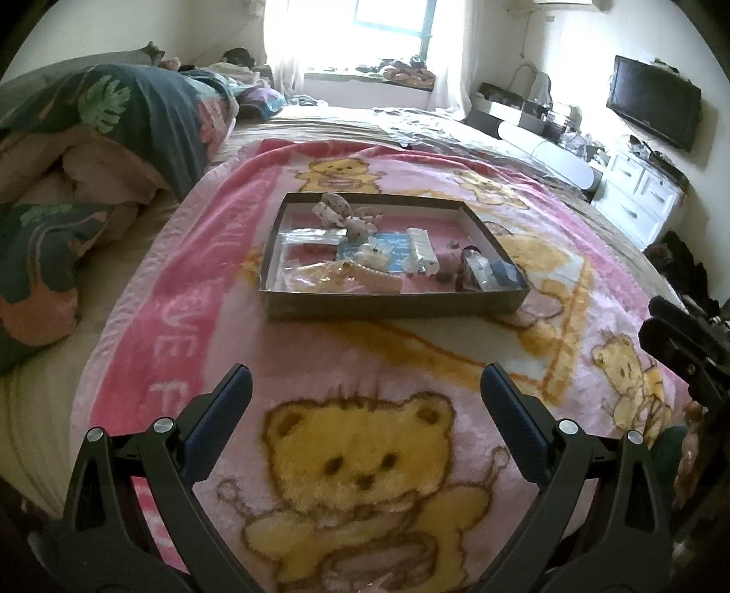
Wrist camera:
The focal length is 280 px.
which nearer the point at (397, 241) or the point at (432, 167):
The point at (397, 241)
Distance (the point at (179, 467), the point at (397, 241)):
36.8 centimetres
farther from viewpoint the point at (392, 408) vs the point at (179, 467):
The point at (392, 408)
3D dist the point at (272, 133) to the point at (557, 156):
184.3 centimetres
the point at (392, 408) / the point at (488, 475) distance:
9.9 centimetres
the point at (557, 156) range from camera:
147.2 centimetres
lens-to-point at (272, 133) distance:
85.5 centimetres
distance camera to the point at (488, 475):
16.7 centimetres
